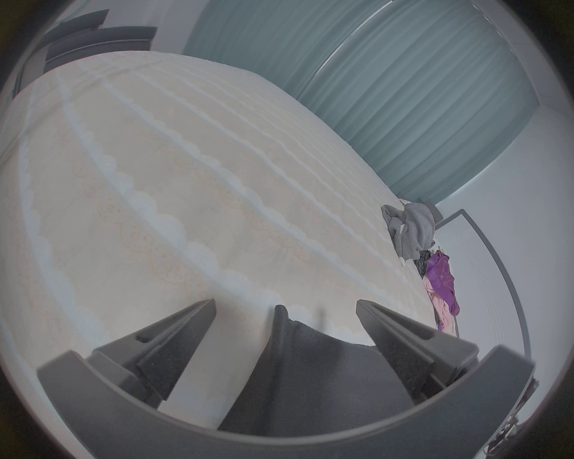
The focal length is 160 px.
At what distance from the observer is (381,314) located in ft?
0.208

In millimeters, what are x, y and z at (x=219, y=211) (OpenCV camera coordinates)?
(-54, -15, 119)

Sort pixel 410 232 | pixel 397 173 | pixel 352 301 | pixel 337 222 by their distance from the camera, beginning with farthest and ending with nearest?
pixel 397 173 → pixel 410 232 → pixel 337 222 → pixel 352 301

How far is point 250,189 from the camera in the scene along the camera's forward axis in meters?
0.152

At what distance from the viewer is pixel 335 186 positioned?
29.8 cm

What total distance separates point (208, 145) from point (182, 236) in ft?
0.376

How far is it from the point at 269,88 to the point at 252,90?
1.192 ft

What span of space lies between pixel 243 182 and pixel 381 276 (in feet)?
0.795

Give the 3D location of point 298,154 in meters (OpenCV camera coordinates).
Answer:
(0.023, -0.143, 0.276)

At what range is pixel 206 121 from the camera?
0.561 ft

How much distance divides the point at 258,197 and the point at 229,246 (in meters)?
0.064

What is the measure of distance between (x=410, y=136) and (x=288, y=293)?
5.247ft

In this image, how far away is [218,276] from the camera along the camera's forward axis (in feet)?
0.307

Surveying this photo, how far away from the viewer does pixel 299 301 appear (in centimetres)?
11.9

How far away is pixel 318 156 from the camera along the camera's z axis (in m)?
0.342

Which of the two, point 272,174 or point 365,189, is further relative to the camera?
point 365,189

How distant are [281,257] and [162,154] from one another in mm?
146

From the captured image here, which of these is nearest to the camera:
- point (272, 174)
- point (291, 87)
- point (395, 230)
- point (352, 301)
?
point (352, 301)

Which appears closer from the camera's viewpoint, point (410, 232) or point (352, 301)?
point (352, 301)

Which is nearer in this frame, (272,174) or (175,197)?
(175,197)

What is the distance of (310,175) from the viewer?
25.2 centimetres

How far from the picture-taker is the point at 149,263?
2.83 inches

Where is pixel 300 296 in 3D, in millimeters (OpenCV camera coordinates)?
(11, 55, 122)
